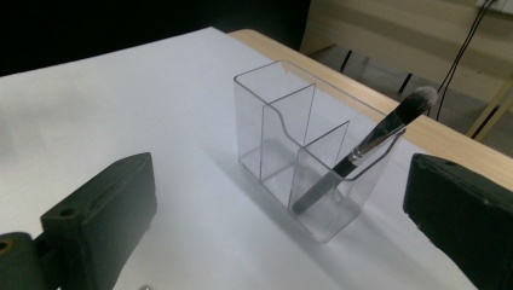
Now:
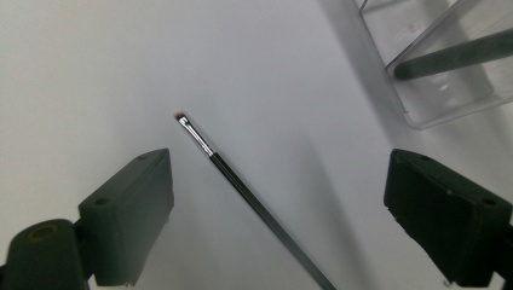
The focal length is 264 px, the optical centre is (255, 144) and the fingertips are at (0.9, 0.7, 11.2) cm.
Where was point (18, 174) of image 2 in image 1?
out of view
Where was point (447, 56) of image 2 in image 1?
[316, 189]
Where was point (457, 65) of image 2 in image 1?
[323, 193]
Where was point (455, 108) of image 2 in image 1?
[338, 218]
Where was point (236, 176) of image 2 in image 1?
out of view
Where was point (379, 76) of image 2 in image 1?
[286, 216]
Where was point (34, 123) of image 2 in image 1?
out of view
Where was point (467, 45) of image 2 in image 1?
[323, 179]
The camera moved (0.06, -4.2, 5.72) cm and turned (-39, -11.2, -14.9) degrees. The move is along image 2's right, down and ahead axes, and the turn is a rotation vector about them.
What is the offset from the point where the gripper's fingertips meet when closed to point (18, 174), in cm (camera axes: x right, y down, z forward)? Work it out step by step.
Same point in image 1: out of view, so can't triangulate
Estimated depth ~ 16.5 cm
Right of the camera ~ -15.0 cm
Down from the camera ~ 1.9 cm
From the fingertips = (right, down, depth) - fingertips = (-15.0, 1.9, 16.5) - (0.9, 0.7, 11.2) = (-15.9, 1.2, 5.3) cm
If I closed now, would that point be between the fingertips? no
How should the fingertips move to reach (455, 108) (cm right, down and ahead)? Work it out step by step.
Same point in image 1: (338, 218)
Lens distortion: small
Corrected for the turn = (338, 218) rotated by (39, 11.2, 14.9) degrees = (403, 60)
Disparity in x = 403 - 455 = -52 px
Pixels from centre = 403 - 255 = 148 px
Depth = (focal length * move right - pixels from centre * move ahead) / disparity = (264 * 0.06 - 148 * 5.72) / (-52) = (15.84 - 846.56) / (-52) = -830.72 / (-52) = 16.0 cm
Right of the camera = (x - centre x) * depth / focal length = (455 - 255) * 16.0 / 264 = 12.1 cm
Down from the camera = (y - centre y) * depth / focal length = (108 - 144) * 16.0 / 264 = -2.2 cm
From the fingertips = (right, down, depth) - fingertips = (12.1, -2.2, 16.0) - (0.9, 0.7, 11.2) = (11.2, -2.9, 4.8) cm
If I closed now, would that point be between the fingertips? no
